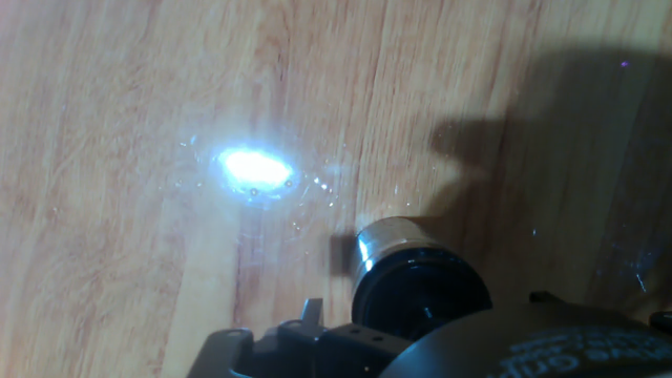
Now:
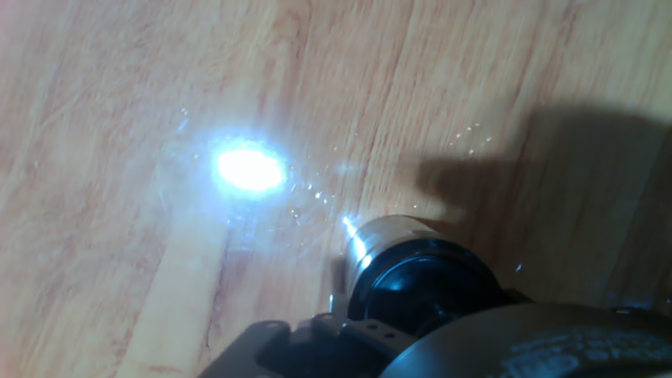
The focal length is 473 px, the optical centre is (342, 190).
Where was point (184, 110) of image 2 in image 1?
[183, 143]
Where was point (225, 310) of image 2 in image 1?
[244, 321]
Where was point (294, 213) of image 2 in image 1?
[296, 226]
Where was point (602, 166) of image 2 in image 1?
[581, 146]
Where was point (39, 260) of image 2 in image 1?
[71, 296]
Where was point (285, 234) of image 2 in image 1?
[290, 246]
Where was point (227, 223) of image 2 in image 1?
[236, 242]
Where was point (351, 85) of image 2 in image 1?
[334, 100]
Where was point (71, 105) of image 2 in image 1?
[80, 151]
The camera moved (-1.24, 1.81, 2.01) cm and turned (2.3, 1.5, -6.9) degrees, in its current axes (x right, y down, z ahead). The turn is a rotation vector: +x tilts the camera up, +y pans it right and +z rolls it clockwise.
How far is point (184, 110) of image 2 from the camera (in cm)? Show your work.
Match in image 1: (183, 143)
Lens distortion: small
Without the rotation = (183, 143) rotated by (-2.3, -1.5, 6.9) degrees = (176, 142)
Shift in y = 142 − 110 = 32 px
Pixels from centre = 142 − 190 = -48 px
Depth = (focal length × move down − pixels from centre × move ahead) ÷ shift = (473 × 1.81 − (-48) × 2.01) ÷ 32 = (856.13 − (-96.48)) ÷ 32 = 952.61 ÷ 32 = 29.8 cm
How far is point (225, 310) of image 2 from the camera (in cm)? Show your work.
Match in image 1: (244, 321)
Lens distortion: small
Without the rotation = (244, 321) rotated by (-2.3, -1.5, 6.9) degrees = (213, 329)
Shift in y = 329 − 310 = 19 px
Pixels from centre = 329 − 190 = 139 px
Depth = (focal length × move down − pixels from centre × move ahead) ÷ shift = (473 × 1.81 − 139 × 2.01) ÷ 19 = (856.13 − 279.39) ÷ 19 = 576.74 ÷ 19 = 30.4 cm
